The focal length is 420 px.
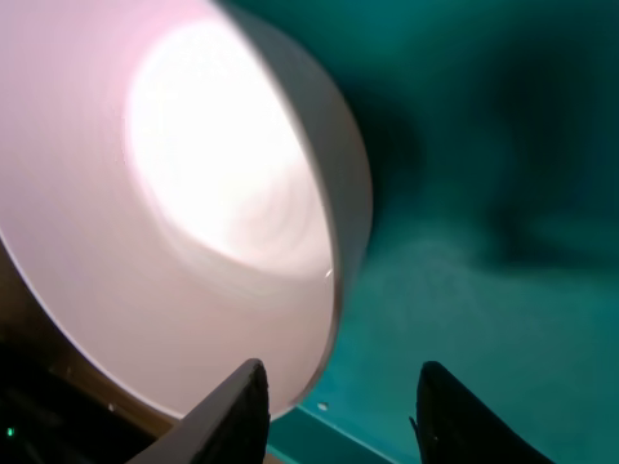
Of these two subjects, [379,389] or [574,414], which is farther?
[379,389]

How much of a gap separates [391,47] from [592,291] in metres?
0.081

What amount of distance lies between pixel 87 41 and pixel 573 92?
0.124 m

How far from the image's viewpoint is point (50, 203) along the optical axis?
135 millimetres

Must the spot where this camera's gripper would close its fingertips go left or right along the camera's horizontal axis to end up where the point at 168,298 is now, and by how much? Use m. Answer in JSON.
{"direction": "left", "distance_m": 0.055}

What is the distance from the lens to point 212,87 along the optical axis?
0.120 meters

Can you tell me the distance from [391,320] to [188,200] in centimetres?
7.9

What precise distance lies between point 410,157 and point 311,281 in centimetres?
4.9

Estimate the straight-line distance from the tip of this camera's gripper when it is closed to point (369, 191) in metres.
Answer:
0.053

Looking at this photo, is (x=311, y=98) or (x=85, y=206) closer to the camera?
(x=311, y=98)

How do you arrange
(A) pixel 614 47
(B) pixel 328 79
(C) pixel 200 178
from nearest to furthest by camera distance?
1. (A) pixel 614 47
2. (B) pixel 328 79
3. (C) pixel 200 178

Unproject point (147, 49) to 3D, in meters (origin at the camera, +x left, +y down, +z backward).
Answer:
(0.045, -0.052, -0.121)

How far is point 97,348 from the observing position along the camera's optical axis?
0.138 m

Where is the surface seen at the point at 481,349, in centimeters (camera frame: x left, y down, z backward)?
(-5.2, 3.6, -12.3)

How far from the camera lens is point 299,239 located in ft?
0.415

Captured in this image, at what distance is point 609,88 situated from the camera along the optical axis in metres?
0.085

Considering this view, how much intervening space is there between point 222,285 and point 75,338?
0.156ft

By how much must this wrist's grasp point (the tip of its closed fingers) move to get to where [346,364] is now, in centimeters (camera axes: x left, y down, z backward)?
(-0.7, 1.4, -5.8)

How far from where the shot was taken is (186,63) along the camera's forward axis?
0.392ft

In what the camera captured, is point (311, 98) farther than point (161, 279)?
No

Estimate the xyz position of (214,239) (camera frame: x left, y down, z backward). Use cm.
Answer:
(3.2, 0.2, -14.7)

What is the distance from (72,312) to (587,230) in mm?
151

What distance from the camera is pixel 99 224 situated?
5.66 inches

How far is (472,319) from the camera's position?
0.121 m

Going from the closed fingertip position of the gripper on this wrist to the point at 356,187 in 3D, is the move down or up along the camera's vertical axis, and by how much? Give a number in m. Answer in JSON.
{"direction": "up", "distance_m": 0.046}

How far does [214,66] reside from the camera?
0.380ft

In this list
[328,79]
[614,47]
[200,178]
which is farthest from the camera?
[200,178]
